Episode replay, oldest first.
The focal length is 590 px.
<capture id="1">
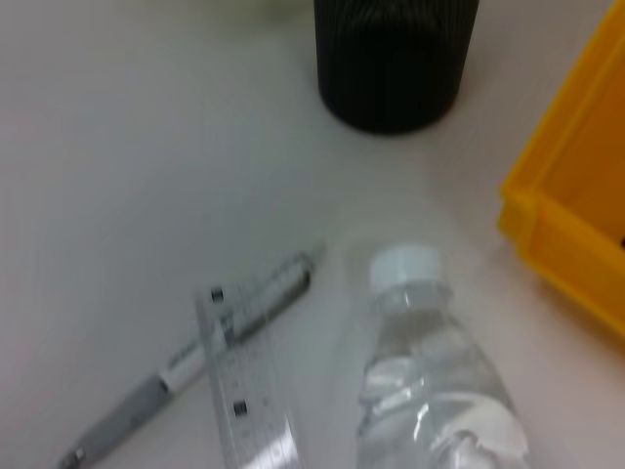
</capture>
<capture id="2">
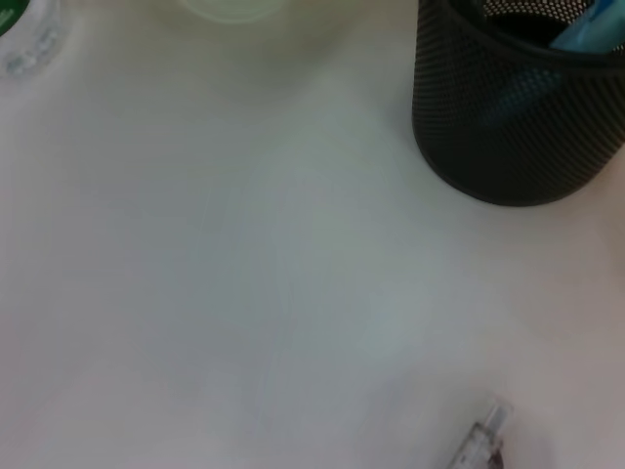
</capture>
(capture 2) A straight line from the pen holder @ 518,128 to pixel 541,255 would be 62 millimeters long.
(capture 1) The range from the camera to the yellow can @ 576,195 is 285 millimeters.
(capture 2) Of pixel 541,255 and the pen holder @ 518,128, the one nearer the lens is the pen holder @ 518,128.
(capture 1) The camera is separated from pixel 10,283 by 289 millimeters.
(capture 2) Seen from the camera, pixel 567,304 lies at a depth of 213 millimeters.
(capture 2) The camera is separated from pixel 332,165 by 239 millimeters.
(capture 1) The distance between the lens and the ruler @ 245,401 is 252 millimeters.
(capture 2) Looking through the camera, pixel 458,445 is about 205 millimeters away.
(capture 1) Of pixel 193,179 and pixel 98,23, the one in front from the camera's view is pixel 193,179.
